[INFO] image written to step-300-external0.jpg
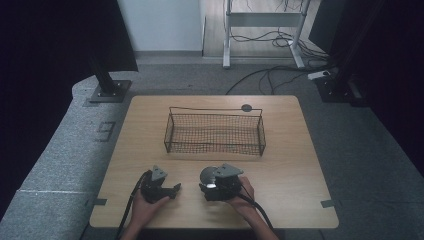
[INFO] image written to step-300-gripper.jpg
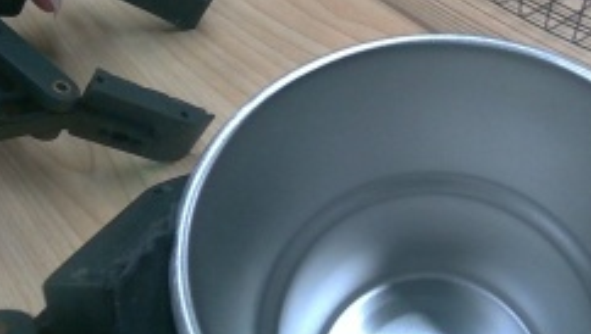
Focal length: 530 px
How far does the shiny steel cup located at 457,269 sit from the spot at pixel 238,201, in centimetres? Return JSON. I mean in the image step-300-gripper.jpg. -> {"answer_cm": 5.5}
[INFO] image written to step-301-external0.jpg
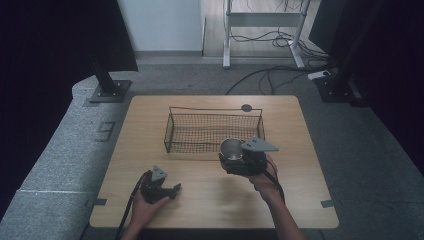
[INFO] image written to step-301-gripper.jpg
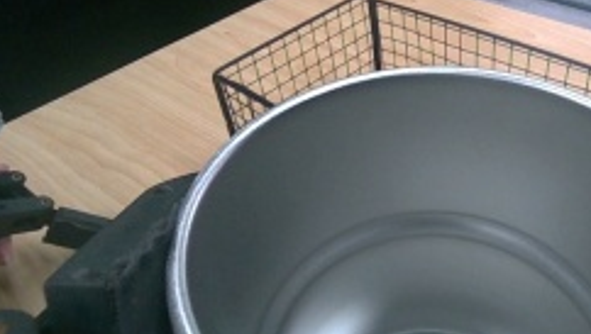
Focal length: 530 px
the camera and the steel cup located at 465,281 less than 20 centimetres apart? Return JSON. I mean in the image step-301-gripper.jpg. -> {"answer": true}
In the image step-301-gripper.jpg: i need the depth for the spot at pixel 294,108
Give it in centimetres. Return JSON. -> {"answer_cm": 9.5}
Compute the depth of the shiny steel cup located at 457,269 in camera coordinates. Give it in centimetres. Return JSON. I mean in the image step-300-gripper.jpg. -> {"answer_cm": 11.5}
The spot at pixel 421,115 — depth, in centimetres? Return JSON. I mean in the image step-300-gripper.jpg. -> {"answer_cm": 9.5}
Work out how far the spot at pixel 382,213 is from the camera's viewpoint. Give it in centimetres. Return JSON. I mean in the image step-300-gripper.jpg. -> {"answer_cm": 10.8}
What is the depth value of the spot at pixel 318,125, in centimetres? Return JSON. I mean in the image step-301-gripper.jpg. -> {"answer_cm": 9.9}
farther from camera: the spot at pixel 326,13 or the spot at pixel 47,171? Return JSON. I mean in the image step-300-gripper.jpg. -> {"answer": "spot at pixel 326,13"}
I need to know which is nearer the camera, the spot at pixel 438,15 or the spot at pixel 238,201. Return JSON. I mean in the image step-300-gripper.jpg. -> {"answer": "spot at pixel 238,201"}
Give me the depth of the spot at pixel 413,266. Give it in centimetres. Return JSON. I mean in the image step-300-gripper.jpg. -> {"answer_cm": 11.7}
